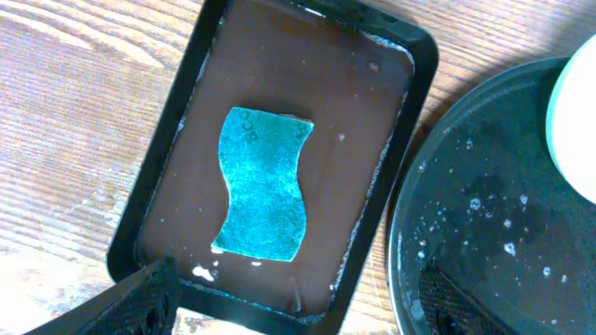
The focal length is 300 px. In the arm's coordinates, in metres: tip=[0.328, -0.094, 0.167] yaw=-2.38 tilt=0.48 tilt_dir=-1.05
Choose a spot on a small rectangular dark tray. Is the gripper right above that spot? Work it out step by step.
Small rectangular dark tray: at (373, 111)
Where the gripper would land: (276, 208)
Gap right in the picture: about 0.086 m
Gap up in the picture: about 0.086 m
Picture right, in the arm's axes = (cos(yaw), sin(yaw)) = (cos(-2.38), sin(-2.38)) = (-0.724, -0.690)
Picture up, in the arm's axes = (-sin(yaw), cos(yaw)) = (0.690, -0.724)
Move = gap right * picture right + gap up * picture up = 0.086 * (-0.724, -0.690) + 0.086 * (0.690, -0.724) = (-0.003, -0.122) m
Goal = tip + move = (0.328, -0.094) + (-0.003, -0.122) = (0.325, -0.216) m
Distance to move = sqrt((-0.003)^2 + (-0.122)^2) = 0.122 m
Lined up (within 0.02 m)? 0.122 >= 0.02, so no
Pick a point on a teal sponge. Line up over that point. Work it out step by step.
Teal sponge: at (265, 186)
Where the gripper would land: (276, 208)
Gap right in the picture: about -0.010 m
Gap up in the picture: about 0.019 m
Picture right, in the arm's axes = (cos(yaw), sin(yaw)) = (cos(-2.38), sin(-2.38)) = (-0.724, -0.690)
Picture up, in the arm's axes = (-sin(yaw), cos(yaw)) = (0.690, -0.724)
Move = gap right * picture right + gap up * picture up = -0.010 * (-0.724, -0.690) + 0.019 * (0.690, -0.724) = (0.020, -0.007) m
Goal = tip + move = (0.328, -0.094) + (0.020, -0.007) = (0.348, -0.101) m
Distance to move = sqrt(0.020^2 + (-0.007)^2) = 0.021 m
Lined up to begin with (within 0.02 m)? 0.021 >= 0.02, so no
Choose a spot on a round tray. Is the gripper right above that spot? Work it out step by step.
Round tray: at (493, 205)
Where the gripper would land: (276, 208)
Gap right in the picture: about 0.204 m
Gap up in the picture: about 0.001 m
Picture right, in the arm's axes = (cos(yaw), sin(yaw)) = (cos(-2.38), sin(-2.38)) = (-0.724, -0.690)
Picture up, in the arm's axes = (-sin(yaw), cos(yaw)) = (0.690, -0.724)
Move = gap right * picture right + gap up * picture up = 0.204 * (-0.724, -0.690) + 0.001 * (0.690, -0.724) = (-0.147, -0.141) m
Goal = tip + move = (0.328, -0.094) + (-0.147, -0.141) = (0.181, -0.235) m
Distance to move = sqrt((-0.147)^2 + (-0.141)^2) = 0.204 m
Lined up (within 0.02 m)? 0.204 >= 0.02, so no
